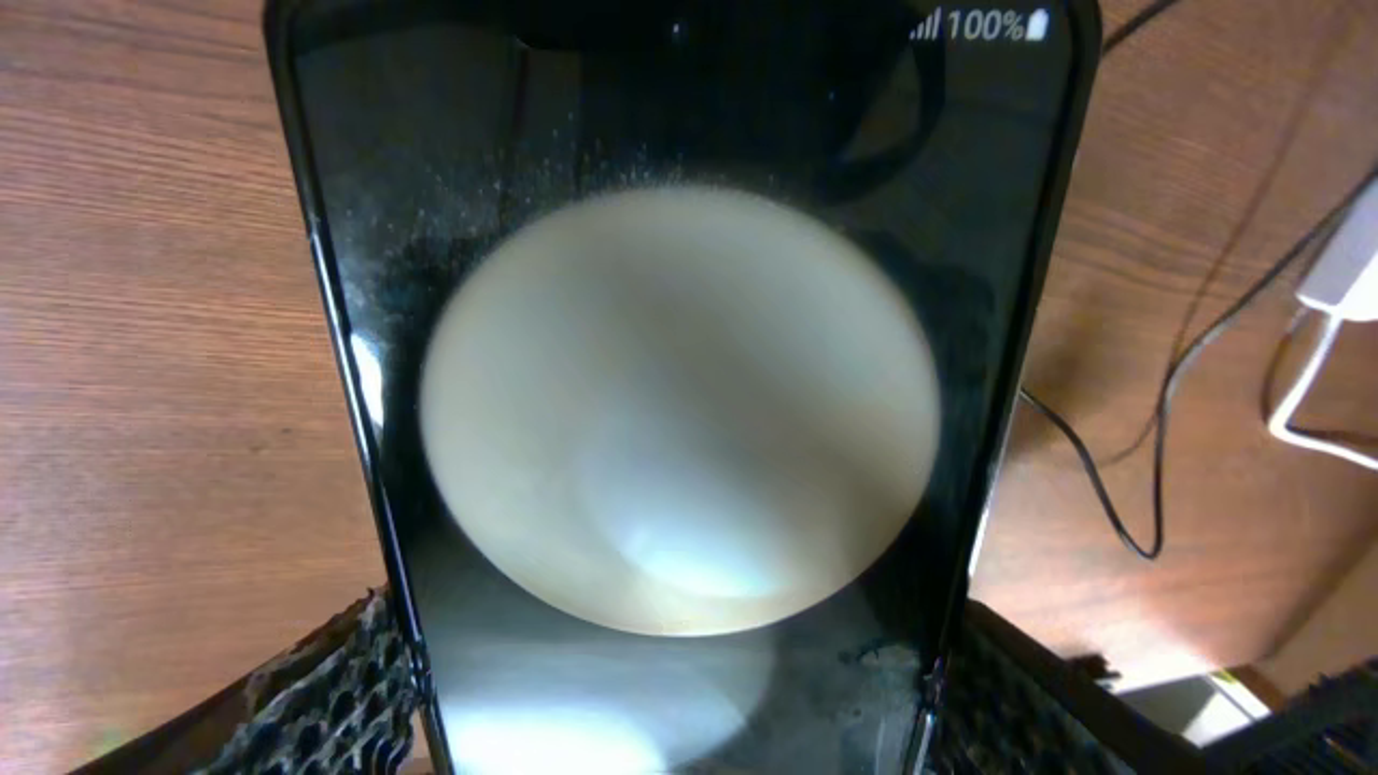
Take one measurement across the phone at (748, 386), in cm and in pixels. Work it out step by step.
Physical size ≈ 7.3 cm
Edge pixels: (345, 386), (1017, 386)
Size in the image = 1017 − 345 = 672 px
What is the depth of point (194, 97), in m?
0.189
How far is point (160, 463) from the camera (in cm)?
23.2
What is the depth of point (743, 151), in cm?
6.6
